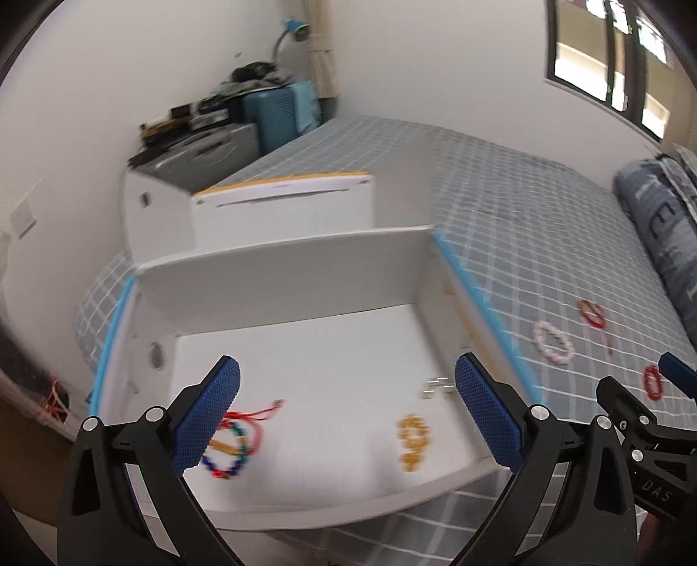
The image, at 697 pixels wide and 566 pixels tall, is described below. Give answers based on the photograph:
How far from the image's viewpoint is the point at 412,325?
0.33m

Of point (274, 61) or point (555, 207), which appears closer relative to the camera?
point (555, 207)

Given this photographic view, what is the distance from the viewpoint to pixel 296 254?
263 mm

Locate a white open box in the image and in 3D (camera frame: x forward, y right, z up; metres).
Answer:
[279,270], at (0.273, -0.070, 0.016)

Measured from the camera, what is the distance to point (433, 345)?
0.31 meters

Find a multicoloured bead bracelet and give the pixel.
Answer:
(231,449)

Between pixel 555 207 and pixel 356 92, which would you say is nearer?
pixel 555 207

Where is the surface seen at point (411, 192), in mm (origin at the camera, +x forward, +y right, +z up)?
(325, 84, 121)

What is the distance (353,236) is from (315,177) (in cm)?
25.8

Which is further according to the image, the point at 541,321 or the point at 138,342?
the point at 541,321

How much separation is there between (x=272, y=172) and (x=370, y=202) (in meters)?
0.40

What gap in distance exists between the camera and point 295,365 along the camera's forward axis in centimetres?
28.9

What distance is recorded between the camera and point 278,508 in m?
0.18

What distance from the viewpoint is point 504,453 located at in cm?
6.1

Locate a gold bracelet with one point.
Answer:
[414,440]

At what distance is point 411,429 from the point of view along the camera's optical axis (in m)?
0.24

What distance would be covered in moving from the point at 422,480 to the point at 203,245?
48.8 cm

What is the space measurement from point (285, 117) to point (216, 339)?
969 millimetres

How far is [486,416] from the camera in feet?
0.25

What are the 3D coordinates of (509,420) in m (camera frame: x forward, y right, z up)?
(0.063, 0.049, -0.041)
